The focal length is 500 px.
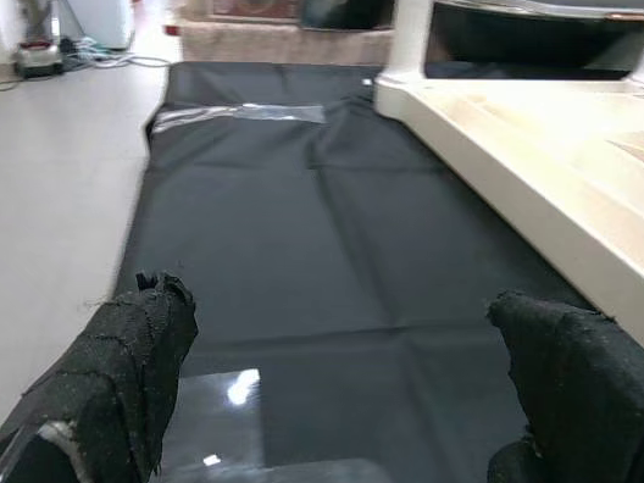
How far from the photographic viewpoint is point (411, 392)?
230 mm

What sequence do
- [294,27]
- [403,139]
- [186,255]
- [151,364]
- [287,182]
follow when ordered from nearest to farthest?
[151,364], [186,255], [287,182], [403,139], [294,27]

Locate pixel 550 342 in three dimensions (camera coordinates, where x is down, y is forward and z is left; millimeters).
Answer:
(17, 85, -39)

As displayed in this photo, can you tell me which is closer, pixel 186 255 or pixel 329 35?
pixel 186 255

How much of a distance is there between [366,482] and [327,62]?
0.991 meters

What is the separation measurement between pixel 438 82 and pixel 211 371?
47.1 centimetres

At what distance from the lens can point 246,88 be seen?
62.4 centimetres

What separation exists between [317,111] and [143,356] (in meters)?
0.512

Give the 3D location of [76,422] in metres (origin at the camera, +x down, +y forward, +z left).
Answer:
(0.022, 0.060, 0.030)

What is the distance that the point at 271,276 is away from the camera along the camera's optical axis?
0.298 meters

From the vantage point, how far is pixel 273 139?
479 mm

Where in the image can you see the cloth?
(323, 239)

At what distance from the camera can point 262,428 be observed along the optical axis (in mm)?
208

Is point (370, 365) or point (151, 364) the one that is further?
point (370, 365)

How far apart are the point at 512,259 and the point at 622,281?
2.76 inches

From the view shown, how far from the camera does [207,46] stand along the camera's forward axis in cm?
99.6

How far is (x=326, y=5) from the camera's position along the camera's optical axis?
1001 millimetres

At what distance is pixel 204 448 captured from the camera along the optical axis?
0.649ft
